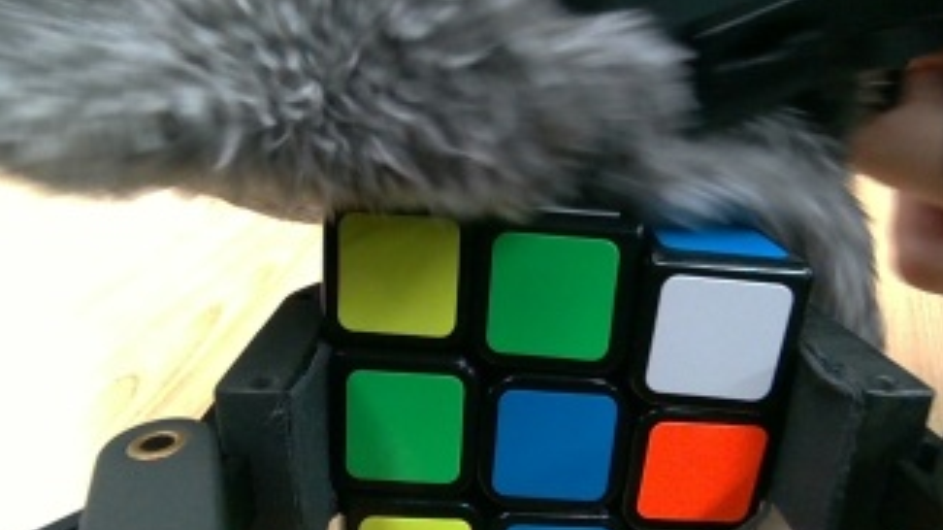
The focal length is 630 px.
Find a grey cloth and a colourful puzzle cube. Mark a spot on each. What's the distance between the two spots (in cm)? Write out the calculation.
Grey cloth: at (295, 82), depth ≈ 7.7 cm
Colourful puzzle cube: at (557, 432), depth ≈ 8.3 cm
Offset in the image plane ≈ 5.5 cm
Depth offset = 8.3 − 7.7 = 0.6 cm
Distance = √(offset in the image plane² + depth offset²) = √(5.5² + 0.6²) = 5.5 cm
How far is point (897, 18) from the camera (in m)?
0.083
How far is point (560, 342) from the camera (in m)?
0.081
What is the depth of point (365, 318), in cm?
8.1
